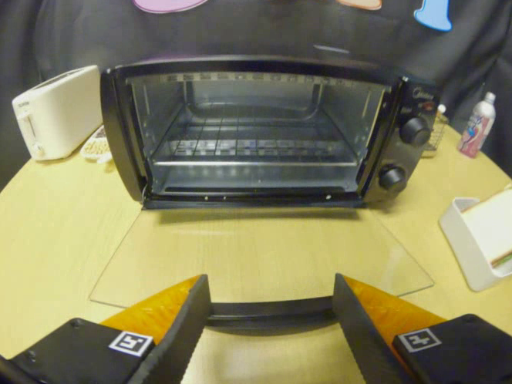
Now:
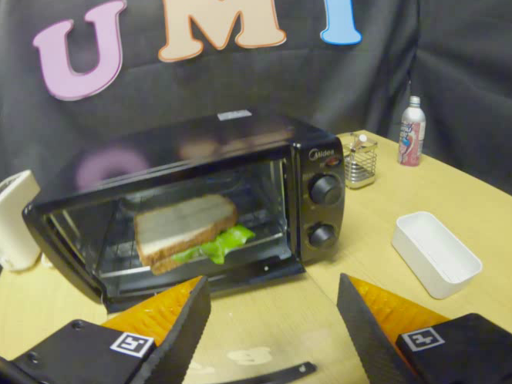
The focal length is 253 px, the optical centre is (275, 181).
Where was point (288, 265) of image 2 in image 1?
[350, 199]
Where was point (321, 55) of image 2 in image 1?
[410, 31]
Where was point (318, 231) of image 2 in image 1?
[390, 172]
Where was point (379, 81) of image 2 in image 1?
[457, 72]
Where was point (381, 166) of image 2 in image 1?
[443, 145]
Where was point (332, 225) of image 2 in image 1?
[404, 171]
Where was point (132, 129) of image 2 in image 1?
[209, 52]
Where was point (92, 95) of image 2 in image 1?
[178, 11]
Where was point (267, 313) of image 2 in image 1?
[315, 243]
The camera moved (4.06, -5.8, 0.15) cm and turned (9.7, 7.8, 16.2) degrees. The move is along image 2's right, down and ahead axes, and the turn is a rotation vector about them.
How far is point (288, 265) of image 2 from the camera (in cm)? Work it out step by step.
Same point in image 1: (350, 199)
Lens distortion: too large to triangulate
Depth by eye ≈ 26.4 cm
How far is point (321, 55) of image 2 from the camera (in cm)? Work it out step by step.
Same point in image 1: (410, 31)
Lens distortion: too large to triangulate
Depth by eye ≈ 65.2 cm
